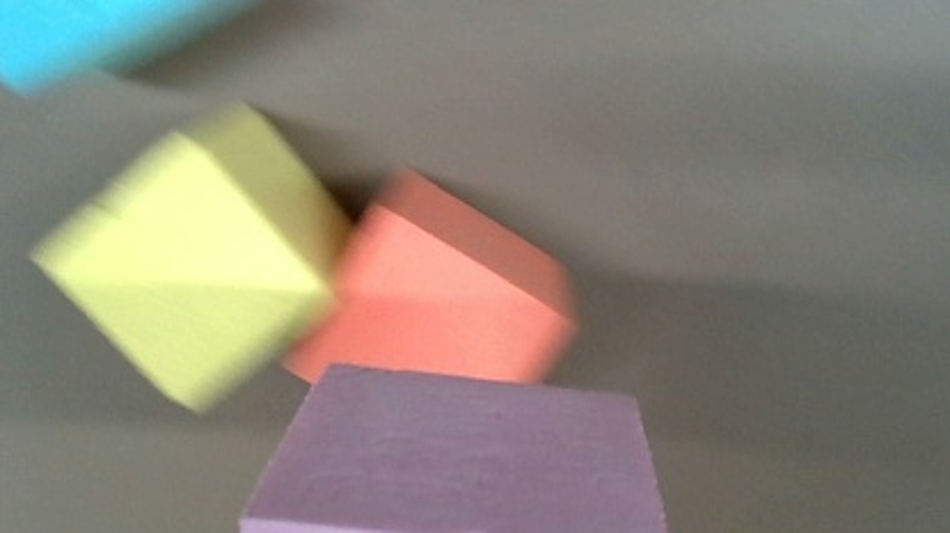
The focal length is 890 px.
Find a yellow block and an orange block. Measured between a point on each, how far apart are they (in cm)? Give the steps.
Yellow block: pixel (198, 261), depth ~ 24.8 cm
Orange block: pixel (442, 291), depth ~ 25.8 cm
Offset in the image plane ~ 6.8 cm
Depth offset = 25.8 - 24.8 = 1.0 cm
Total distance = sqrt(offset in the image plane**2 + depth offset**2) = sqrt(6.8**2 + 1.0**2) = 6.9 cm
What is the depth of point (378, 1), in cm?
28.6
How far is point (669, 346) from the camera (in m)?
0.326
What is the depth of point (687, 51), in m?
0.292
